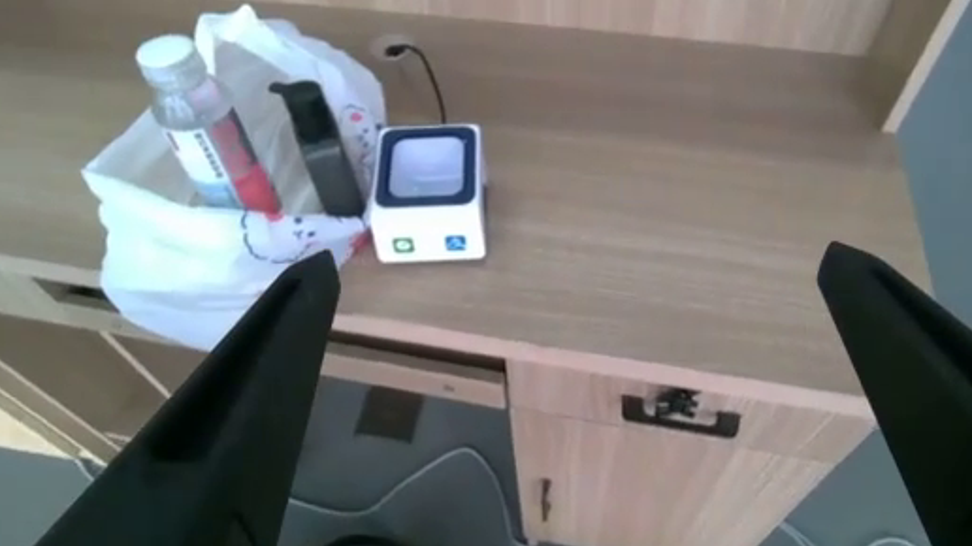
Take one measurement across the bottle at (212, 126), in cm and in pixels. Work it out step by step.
Actual size ≈ 5.2 cm
Endpoints: (172, 147), (236, 115)
Size in the image = √((236 − 172)² + (147 − 115)²) = 72 px
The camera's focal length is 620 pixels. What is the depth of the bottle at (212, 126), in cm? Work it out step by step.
Distance = focal length × actual size ÷ size in the image = 620 × 5.2 ÷ 72 = 44.8 cm
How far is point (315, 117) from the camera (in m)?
0.509
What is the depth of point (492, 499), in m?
1.182
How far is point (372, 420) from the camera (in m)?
1.295
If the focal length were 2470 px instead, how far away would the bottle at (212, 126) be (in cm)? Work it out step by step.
Distance = focal length × actual size ÷ size in the image = 2470 × 5.2 ÷ 72 = 178.4 cm
